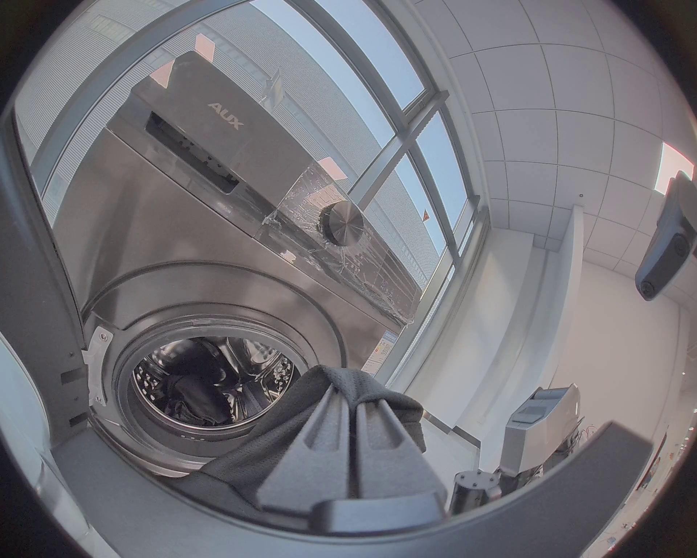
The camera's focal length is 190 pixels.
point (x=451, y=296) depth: 2096 mm
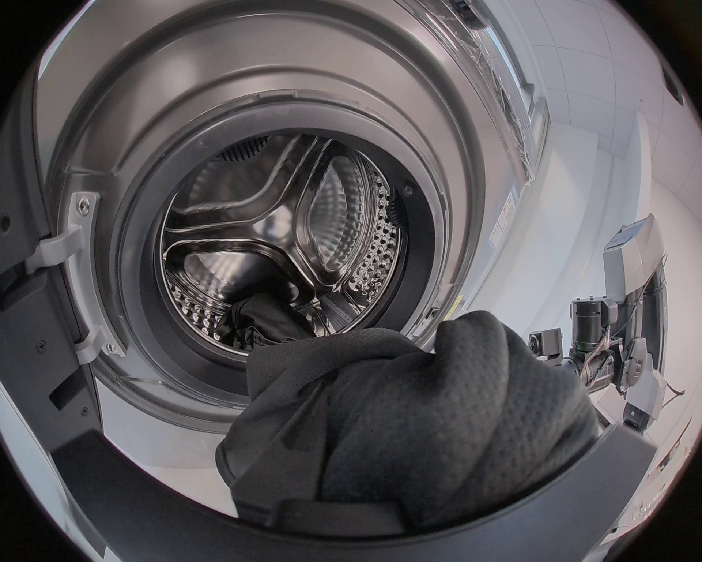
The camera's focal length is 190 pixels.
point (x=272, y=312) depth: 329 mm
